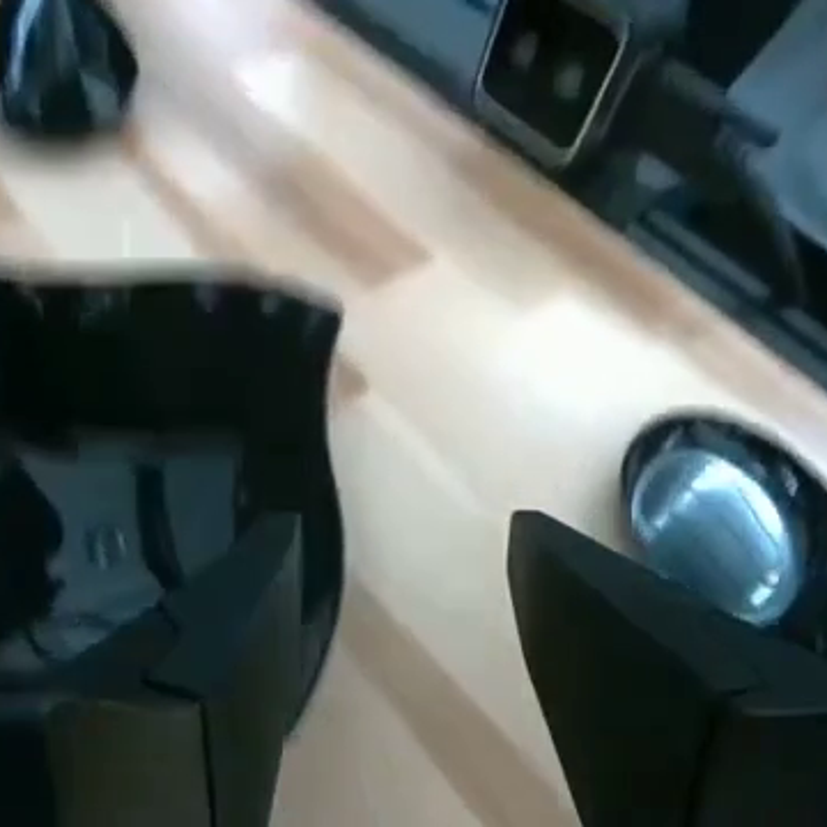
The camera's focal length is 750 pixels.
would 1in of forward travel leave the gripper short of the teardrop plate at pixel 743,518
yes
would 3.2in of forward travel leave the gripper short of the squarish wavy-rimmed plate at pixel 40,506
no
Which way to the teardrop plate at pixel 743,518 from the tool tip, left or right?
I'd say right.
